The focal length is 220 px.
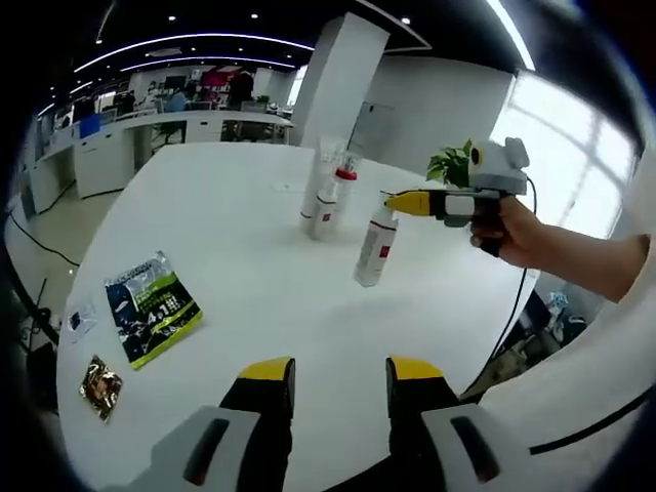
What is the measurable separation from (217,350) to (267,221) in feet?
0.898

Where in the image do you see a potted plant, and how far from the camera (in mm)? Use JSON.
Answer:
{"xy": [450, 164], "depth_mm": 887}

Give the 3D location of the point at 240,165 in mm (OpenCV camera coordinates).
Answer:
(-321, -312, 613)

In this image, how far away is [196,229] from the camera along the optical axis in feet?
1.075

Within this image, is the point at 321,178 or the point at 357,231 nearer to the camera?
the point at 321,178

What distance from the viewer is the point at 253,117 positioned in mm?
2030

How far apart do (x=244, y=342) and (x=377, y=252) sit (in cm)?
19.0

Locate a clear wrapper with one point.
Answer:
(78, 320)

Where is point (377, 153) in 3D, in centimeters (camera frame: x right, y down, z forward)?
(61.9, -166.7, 304.5)

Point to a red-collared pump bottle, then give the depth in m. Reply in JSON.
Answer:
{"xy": [331, 201], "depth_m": 0.363}

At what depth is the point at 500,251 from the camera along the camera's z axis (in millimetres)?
236

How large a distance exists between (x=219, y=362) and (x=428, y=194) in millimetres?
285

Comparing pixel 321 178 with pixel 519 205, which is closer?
pixel 519 205

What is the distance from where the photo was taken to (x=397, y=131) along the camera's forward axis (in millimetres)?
2685

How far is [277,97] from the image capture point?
4.167 metres

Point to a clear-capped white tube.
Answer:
[321, 182]

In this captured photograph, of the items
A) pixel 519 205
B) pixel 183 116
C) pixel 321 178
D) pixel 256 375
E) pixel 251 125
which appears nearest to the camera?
pixel 256 375

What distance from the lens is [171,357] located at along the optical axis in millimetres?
164

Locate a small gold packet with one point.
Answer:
(100, 384)

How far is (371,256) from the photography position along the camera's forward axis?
10.42 inches

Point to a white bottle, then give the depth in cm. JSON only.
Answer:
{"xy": [376, 249], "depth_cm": 26.1}

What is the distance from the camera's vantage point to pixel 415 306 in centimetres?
34.7

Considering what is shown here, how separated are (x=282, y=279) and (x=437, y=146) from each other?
2801 millimetres
